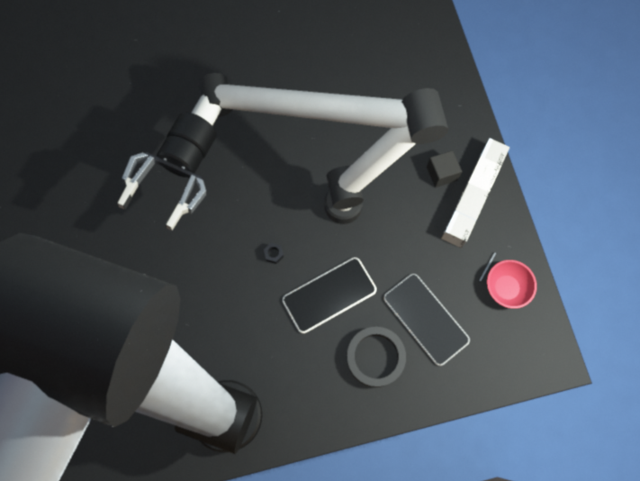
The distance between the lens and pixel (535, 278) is 108.6 cm.
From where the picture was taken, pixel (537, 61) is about 230.9 cm away.
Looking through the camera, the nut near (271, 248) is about 112.9 cm away.
